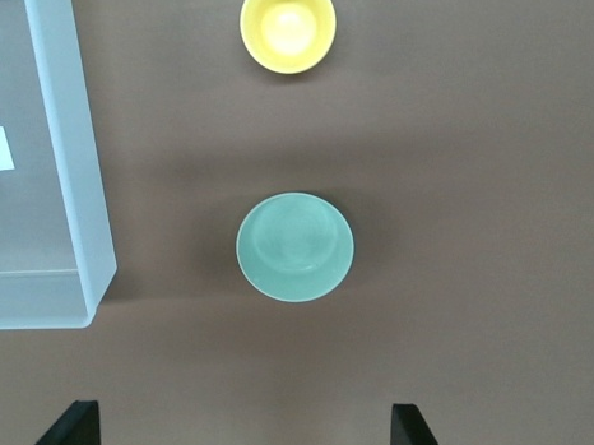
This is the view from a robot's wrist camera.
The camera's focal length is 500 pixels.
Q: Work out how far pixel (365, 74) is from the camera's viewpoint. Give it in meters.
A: 0.492 m.
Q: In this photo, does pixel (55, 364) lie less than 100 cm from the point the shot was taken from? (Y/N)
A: Y.
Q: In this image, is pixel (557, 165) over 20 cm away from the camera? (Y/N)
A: Y.
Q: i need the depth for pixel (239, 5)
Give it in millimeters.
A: 469 mm.
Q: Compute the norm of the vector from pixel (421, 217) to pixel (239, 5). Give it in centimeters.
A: 28.7 cm.
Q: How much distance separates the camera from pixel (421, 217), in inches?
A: 21.4 in.
